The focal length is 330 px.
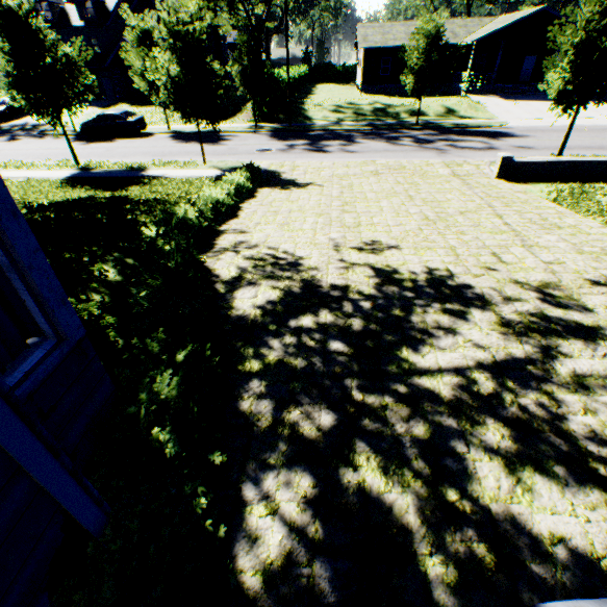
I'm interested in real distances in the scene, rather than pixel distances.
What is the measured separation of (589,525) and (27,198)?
16.5 m

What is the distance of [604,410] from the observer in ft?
12.6

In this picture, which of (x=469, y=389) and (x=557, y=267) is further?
(x=557, y=267)

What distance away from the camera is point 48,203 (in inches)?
435

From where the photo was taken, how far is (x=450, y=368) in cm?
443

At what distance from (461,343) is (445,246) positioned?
3.43 meters

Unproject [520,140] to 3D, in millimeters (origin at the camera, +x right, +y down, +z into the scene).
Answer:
(13003, -9793, 20516)

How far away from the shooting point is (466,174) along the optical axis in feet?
49.0

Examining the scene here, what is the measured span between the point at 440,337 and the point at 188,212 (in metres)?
6.52

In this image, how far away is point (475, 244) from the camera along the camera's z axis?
766 cm

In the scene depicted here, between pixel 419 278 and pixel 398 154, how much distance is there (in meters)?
14.5

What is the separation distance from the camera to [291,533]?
288 centimetres

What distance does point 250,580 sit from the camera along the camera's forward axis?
2614 millimetres

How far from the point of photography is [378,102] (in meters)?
32.6

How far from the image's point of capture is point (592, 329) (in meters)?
4.99

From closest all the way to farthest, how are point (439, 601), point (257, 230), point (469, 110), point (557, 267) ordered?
point (439, 601), point (557, 267), point (257, 230), point (469, 110)

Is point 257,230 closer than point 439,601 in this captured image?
No

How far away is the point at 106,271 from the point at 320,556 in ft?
18.5

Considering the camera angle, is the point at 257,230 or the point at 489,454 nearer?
the point at 489,454

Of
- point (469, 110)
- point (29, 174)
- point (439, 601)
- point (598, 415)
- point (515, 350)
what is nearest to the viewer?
point (439, 601)

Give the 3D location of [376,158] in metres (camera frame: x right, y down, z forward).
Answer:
(3.80, -7.54, 17.69)

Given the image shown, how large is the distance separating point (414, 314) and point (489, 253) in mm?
3077

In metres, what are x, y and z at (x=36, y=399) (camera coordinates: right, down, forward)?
(-1.97, 0.71, 2.41)
